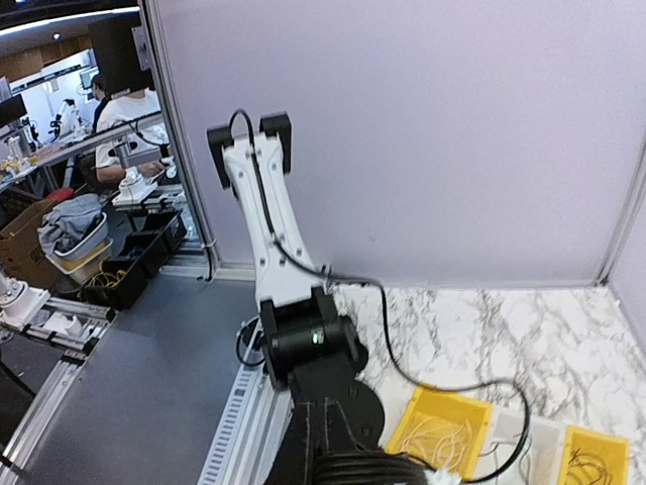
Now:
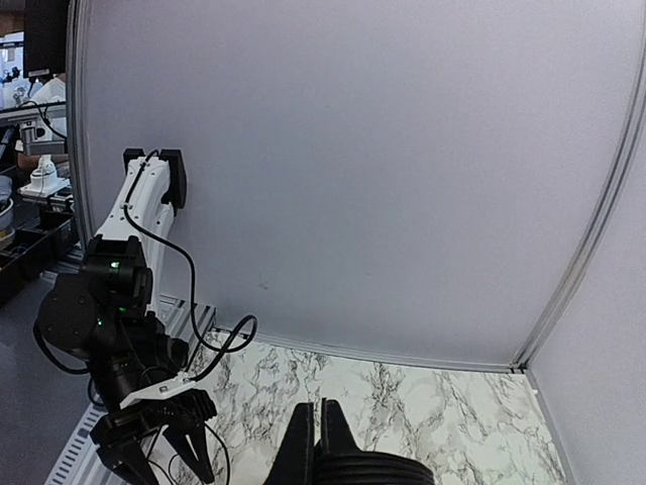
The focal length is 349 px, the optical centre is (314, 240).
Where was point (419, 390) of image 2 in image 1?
[518, 309]
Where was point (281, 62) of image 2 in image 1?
[355, 44]
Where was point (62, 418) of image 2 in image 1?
[216, 385]
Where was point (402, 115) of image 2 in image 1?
[466, 72]
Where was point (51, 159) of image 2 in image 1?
[137, 168]
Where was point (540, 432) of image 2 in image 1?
[625, 338]
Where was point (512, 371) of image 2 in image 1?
[595, 285]
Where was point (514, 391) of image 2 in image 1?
[599, 303]
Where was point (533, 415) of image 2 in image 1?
[618, 323]
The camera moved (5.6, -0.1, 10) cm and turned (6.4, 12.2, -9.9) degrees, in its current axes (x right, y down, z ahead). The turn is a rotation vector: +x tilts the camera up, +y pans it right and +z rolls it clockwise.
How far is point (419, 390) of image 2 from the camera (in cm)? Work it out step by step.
Match in image 1: (518, 309)
Lens distortion: too large to triangulate
Depth ≈ 59.5 cm
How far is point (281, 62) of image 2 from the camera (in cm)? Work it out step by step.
Match in image 1: (355, 44)
Lens distortion: too large to triangulate
Depth ≈ 49.0 cm
